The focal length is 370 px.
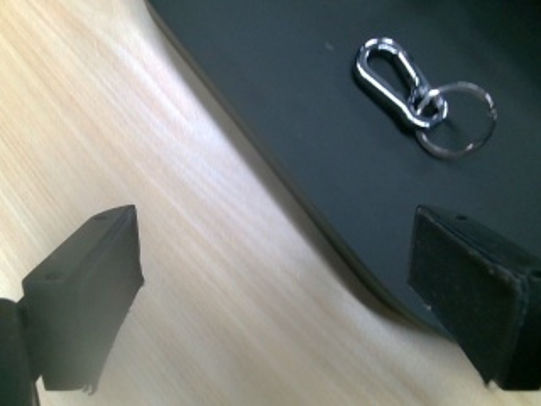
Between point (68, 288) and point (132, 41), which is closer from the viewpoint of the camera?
point (68, 288)

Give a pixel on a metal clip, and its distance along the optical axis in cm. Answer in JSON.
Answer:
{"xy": [428, 93], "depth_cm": 17.3}

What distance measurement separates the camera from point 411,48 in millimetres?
178

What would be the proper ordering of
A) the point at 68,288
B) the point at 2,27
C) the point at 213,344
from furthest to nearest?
the point at 2,27 → the point at 213,344 → the point at 68,288

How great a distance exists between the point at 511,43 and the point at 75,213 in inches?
8.53

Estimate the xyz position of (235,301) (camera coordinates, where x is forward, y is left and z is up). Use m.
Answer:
(0.158, 0.015, -0.043)

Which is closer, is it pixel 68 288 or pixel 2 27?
pixel 68 288

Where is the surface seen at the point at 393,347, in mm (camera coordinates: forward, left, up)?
(157, -51, -60)

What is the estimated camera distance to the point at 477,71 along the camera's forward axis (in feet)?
0.58

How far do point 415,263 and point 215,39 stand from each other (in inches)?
5.47

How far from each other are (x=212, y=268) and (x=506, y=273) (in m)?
0.12

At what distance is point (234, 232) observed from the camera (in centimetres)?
16.2

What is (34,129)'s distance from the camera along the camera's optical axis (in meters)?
0.17

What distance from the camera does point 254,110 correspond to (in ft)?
0.56

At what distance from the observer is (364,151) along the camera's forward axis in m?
0.17

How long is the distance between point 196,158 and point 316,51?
0.08m

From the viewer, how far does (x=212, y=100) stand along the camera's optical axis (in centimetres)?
17.2

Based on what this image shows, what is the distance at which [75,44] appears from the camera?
17.4cm
